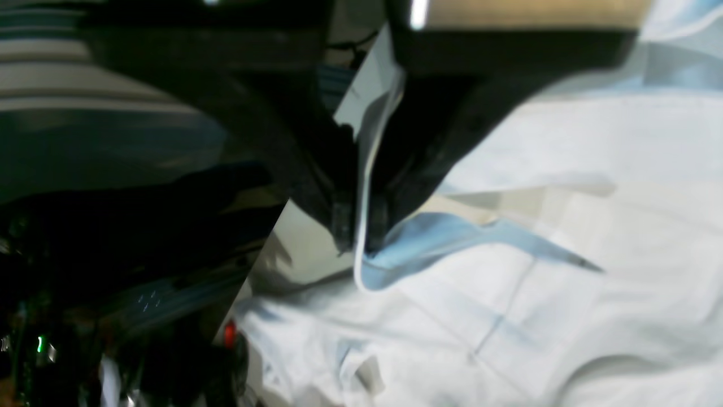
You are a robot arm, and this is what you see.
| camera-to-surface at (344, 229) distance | 0.098 m |
